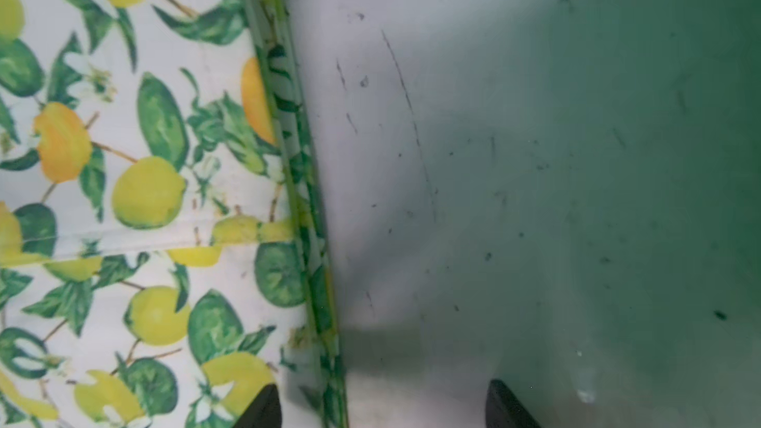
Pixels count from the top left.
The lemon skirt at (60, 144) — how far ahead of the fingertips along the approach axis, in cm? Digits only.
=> 4.3
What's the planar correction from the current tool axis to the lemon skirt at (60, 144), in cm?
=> left: 9.6, up: 5.3
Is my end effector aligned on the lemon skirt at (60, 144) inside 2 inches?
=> no
